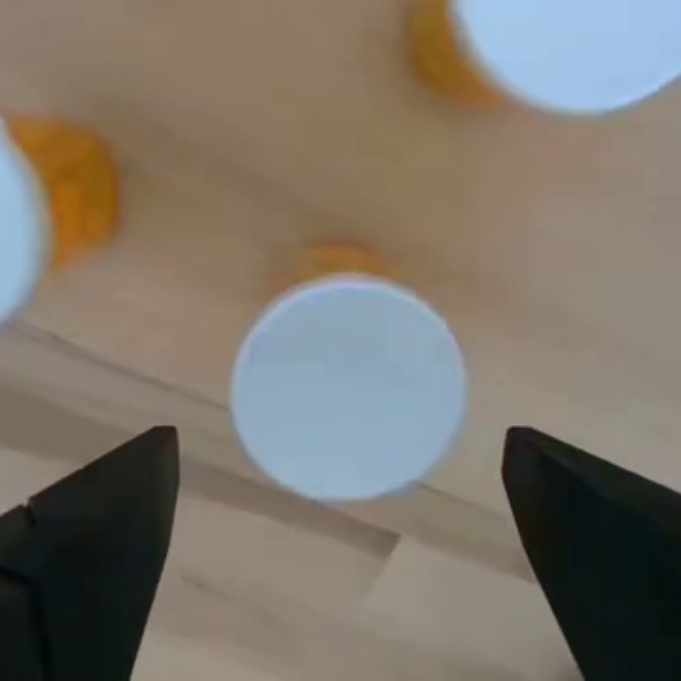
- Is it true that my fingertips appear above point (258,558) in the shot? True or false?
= true
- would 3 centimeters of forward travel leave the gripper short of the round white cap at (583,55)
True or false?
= false
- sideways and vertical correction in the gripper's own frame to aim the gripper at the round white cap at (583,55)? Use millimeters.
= right by 37 / up by 65
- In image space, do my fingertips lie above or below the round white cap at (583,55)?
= below
